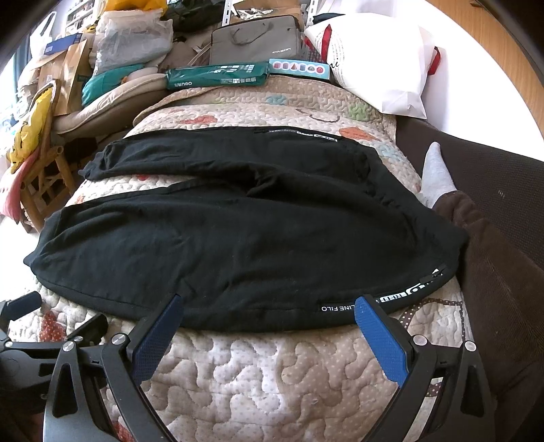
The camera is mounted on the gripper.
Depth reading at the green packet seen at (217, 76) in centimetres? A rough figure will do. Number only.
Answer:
48
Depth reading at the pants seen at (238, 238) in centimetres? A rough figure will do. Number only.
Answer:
20
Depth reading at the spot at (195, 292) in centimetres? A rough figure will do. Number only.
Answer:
16
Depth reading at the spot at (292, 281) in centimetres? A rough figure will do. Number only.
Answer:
17
